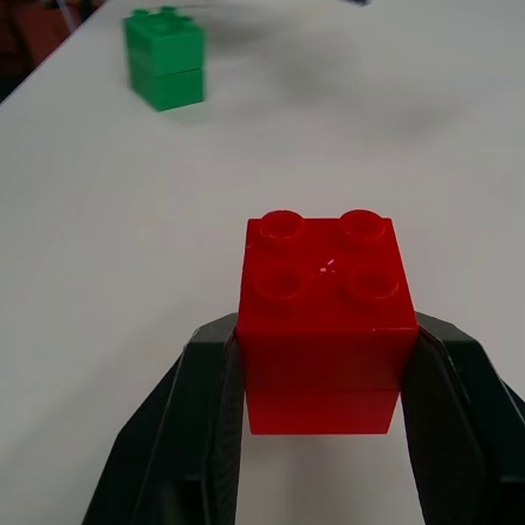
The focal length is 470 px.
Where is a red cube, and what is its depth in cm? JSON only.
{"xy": [326, 321], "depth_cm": 8.1}
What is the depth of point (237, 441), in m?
0.07
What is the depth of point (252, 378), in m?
0.09
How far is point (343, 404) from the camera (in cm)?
9.5
